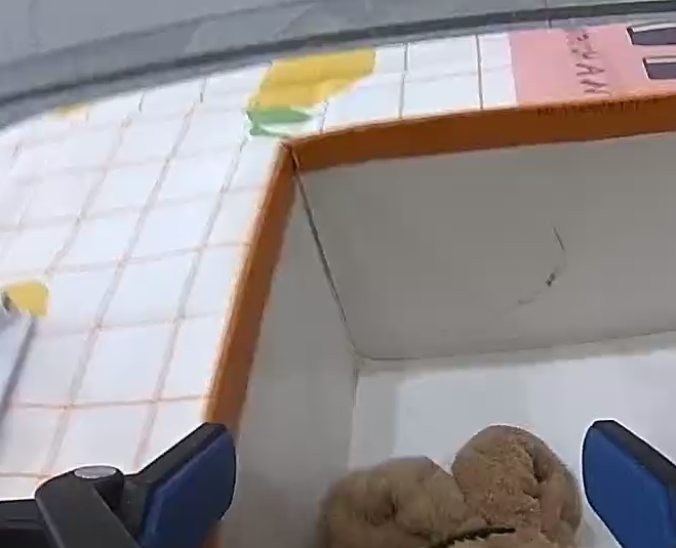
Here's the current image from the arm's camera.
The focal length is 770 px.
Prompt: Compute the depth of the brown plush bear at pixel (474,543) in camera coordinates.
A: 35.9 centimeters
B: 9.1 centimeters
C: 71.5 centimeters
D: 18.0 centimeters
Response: D: 18.0 centimeters

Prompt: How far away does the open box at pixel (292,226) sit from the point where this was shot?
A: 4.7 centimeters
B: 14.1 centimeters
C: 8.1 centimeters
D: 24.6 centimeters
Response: D: 24.6 centimeters

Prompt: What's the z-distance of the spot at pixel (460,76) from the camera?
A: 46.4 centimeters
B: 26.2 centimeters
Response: A: 46.4 centimeters

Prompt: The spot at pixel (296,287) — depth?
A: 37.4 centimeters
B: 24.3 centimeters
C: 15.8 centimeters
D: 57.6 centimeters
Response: B: 24.3 centimeters

